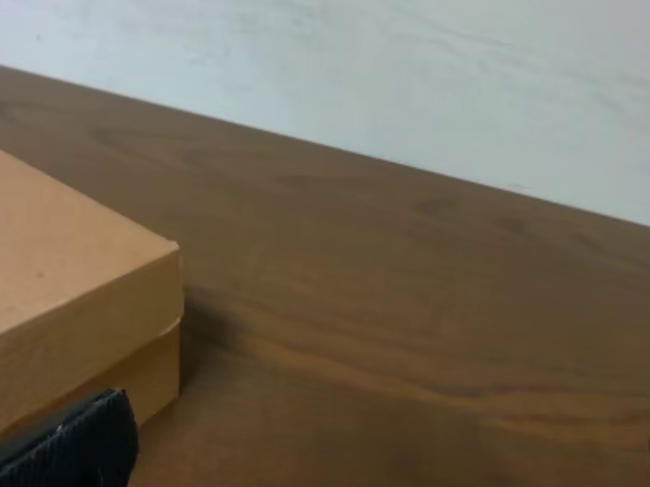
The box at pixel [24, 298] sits 16.1 centimeters from the gripper's fingertips.
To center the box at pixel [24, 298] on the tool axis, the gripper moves 13.1 centimeters to the left and 2.9 centimeters down.
